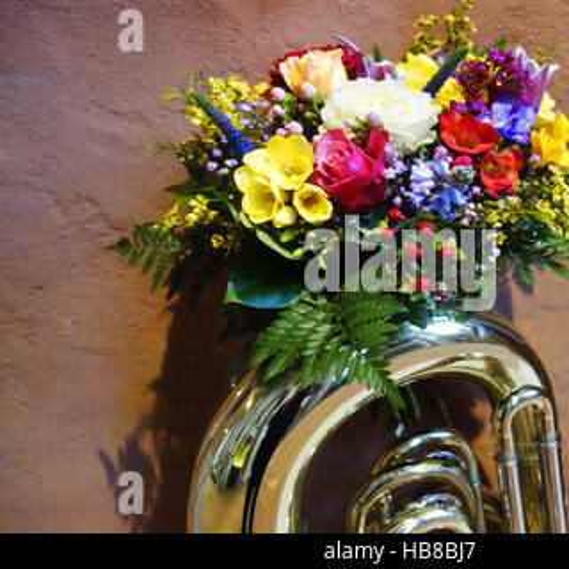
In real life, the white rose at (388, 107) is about 0.09m long.
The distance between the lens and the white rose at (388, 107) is 0.62m.
